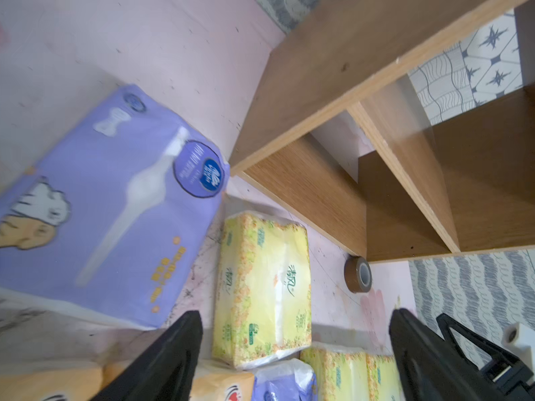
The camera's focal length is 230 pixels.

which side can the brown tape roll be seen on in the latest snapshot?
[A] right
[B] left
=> A
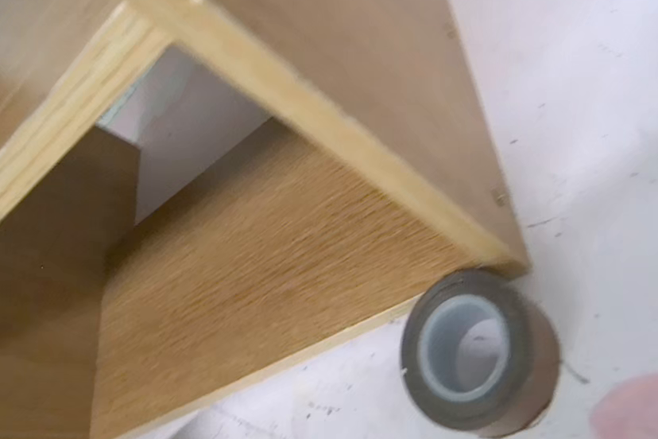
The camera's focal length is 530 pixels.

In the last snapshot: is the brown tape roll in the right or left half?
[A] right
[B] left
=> A
